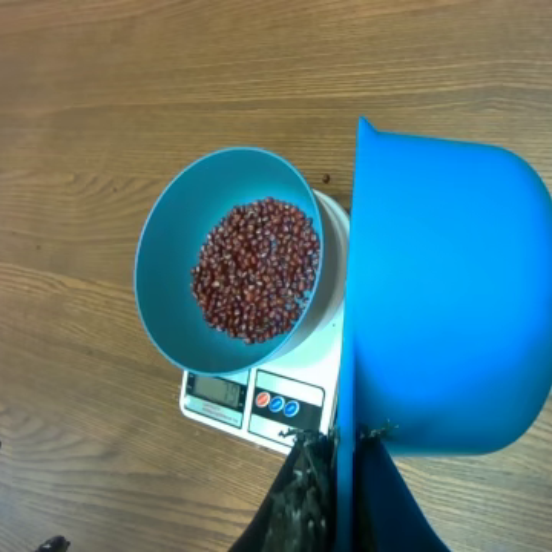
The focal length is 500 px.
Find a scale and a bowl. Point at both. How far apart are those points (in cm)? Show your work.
Scale: at (272, 399), depth: about 41.2 cm
Bowl: at (241, 175), depth: about 39.4 cm
Difference in the image plane: about 18.3 cm
Depth difference = 41.2 - 39.4 = 1.8 cm
Straight-line distance = sqrt(difference in the image plane^2 + depth difference^2) = sqrt(18.3^2 + 1.8^2) = 18.4 cm
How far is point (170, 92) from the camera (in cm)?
55.3
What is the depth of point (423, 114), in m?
0.424
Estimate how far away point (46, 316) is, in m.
0.570
